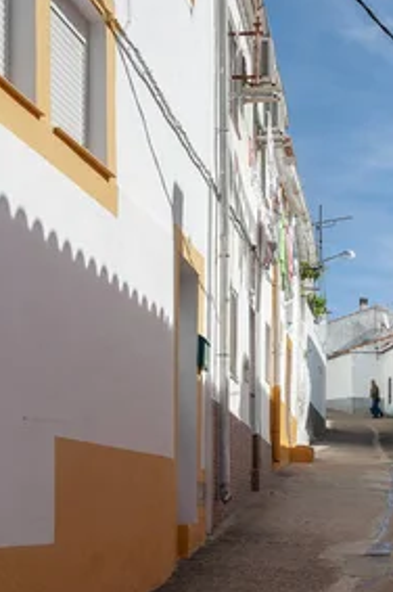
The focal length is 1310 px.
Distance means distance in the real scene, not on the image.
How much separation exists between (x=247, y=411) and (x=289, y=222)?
12480 mm

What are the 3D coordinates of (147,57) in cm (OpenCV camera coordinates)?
(-39, -188, 1032)

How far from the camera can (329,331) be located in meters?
73.6

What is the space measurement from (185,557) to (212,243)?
142 inches

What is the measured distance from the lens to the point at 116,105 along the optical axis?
9.22 meters

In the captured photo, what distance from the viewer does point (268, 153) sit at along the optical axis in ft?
73.5

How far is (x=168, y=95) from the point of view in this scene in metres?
11.2

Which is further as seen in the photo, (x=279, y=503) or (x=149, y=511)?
(x=279, y=503)

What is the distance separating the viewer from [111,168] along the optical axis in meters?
9.03

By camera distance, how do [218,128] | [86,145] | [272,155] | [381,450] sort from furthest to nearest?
[381,450], [272,155], [218,128], [86,145]

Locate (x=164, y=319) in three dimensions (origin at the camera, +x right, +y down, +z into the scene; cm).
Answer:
(-26, 19, 1080)

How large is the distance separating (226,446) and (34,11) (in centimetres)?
752

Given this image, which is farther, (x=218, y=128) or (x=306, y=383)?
(x=306, y=383)

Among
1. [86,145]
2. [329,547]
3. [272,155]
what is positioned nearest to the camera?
[86,145]

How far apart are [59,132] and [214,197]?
20.7 feet

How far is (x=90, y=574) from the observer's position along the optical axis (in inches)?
327

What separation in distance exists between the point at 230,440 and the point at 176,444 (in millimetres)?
3288

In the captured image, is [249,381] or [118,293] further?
[249,381]

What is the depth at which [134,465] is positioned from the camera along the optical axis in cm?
953

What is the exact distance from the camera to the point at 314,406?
40547 millimetres

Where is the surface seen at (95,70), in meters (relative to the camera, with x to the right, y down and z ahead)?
(-0.70, -1.56, 9.03)

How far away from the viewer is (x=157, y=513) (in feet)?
33.8

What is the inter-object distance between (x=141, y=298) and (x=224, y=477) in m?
4.70
